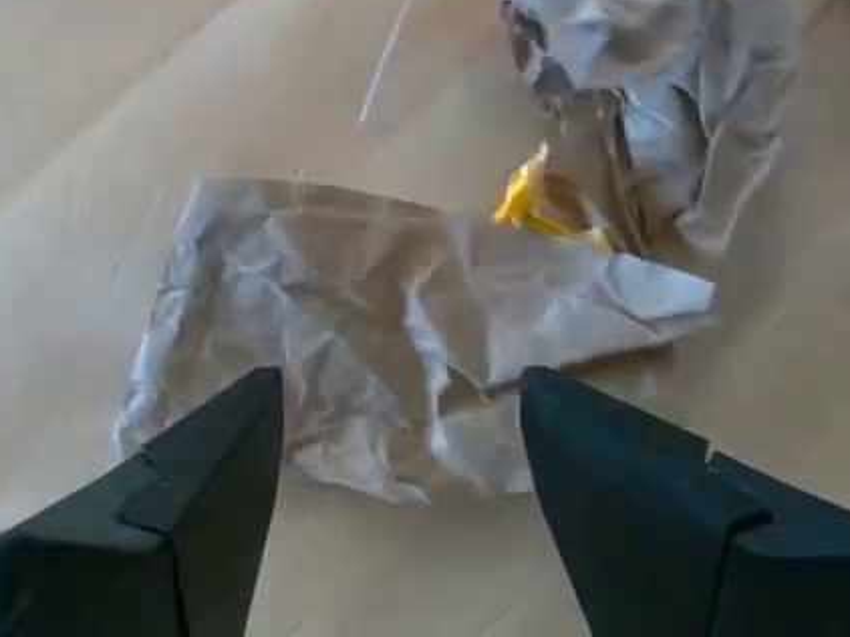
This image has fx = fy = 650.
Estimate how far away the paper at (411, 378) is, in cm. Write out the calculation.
Real size ≈ 5.5 cm
Endpoints: (391, 498), (441, 212)
Size in the image = √((441 - 391)² + (498 - 212)²) = 290 px
Depth = focal length · real size / size in the image = 650 · 5.5 / 290 = 12.3 cm
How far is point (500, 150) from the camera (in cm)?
13.4
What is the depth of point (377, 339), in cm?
11.9
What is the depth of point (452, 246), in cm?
11.7
